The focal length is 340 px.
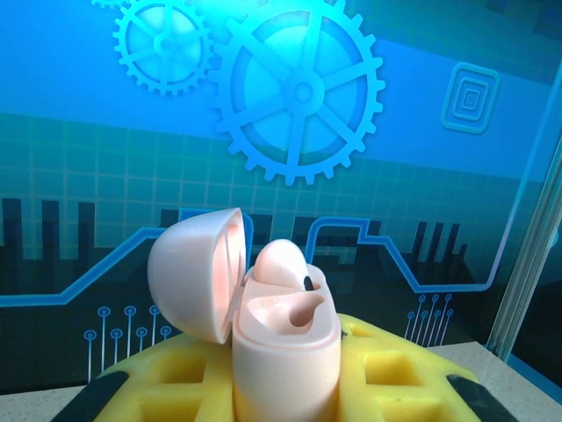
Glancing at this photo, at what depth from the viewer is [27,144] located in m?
0.43

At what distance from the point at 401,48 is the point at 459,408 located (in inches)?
23.88

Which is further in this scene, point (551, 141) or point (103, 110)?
point (551, 141)

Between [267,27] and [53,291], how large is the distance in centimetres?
48.6

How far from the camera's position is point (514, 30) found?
610mm

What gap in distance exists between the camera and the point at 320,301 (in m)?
0.07

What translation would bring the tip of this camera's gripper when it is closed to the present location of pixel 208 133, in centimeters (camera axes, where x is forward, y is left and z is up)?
(40.5, 10.7, 14.7)

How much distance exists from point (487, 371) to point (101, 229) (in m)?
0.80

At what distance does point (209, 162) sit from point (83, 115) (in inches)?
6.81

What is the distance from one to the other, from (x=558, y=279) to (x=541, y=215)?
0.14 metres

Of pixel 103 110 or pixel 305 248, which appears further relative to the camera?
pixel 305 248

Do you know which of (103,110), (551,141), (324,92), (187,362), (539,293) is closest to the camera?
(187,362)

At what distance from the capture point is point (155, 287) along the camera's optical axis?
66 mm

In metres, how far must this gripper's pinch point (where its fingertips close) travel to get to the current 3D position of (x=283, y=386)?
0.04

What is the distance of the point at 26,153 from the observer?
1.418ft

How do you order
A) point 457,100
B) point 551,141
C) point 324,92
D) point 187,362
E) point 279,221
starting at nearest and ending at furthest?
point 187,362, point 324,92, point 279,221, point 457,100, point 551,141

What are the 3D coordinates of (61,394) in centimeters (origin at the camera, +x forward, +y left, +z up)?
(50.7, 33.0, -27.5)

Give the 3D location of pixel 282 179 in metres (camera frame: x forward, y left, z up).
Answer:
(0.554, -0.002, 0.050)

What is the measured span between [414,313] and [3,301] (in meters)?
0.73

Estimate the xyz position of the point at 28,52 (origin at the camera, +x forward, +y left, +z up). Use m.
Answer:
(0.405, 0.303, 0.189)

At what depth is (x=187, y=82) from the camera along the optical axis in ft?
1.54

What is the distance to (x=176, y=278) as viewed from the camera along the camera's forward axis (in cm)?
6.4

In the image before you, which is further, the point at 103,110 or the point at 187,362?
the point at 103,110

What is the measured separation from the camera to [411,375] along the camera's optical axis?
0.07m

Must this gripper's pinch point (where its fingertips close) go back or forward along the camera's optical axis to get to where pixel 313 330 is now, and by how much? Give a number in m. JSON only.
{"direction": "back", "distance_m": 0.030}

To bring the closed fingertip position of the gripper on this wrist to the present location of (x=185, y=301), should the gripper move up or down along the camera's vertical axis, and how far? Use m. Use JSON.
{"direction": "up", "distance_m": 0.017}

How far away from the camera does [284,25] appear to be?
0.49 metres
